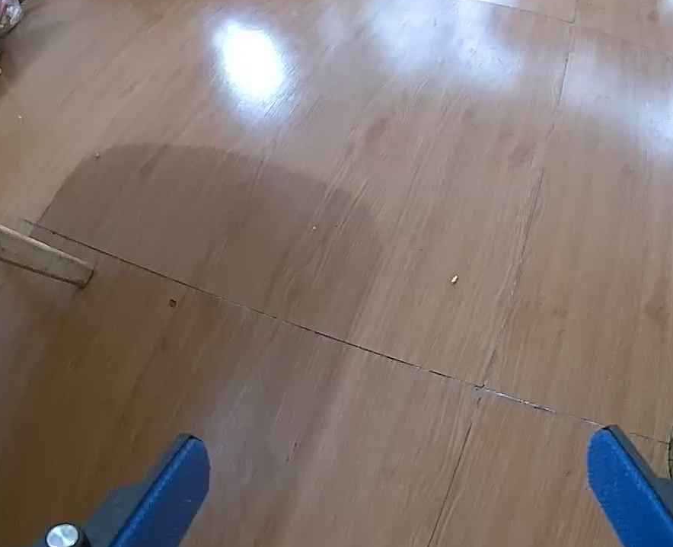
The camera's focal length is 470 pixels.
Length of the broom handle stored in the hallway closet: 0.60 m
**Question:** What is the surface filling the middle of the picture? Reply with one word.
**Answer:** Floor

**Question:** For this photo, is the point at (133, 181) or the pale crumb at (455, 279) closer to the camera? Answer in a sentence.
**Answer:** The pale crumb at (455, 279) is closest.

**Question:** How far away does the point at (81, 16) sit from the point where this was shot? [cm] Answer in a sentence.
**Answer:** It's about 124.7 centimetres away.

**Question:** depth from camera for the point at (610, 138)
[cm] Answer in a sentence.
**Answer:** Its depth is about 62.3 centimetres.

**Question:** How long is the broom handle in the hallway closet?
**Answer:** The broom handle is 0.60 m long.

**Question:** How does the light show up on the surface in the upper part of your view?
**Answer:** As bright, glossy reflections.

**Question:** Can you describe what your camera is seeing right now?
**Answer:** I see a shiny brown wood-look floor with a few small crumbs on it, a wooden leg-like piece at the left, a rounded shadow, and two blue gripper fingers at the bottom.

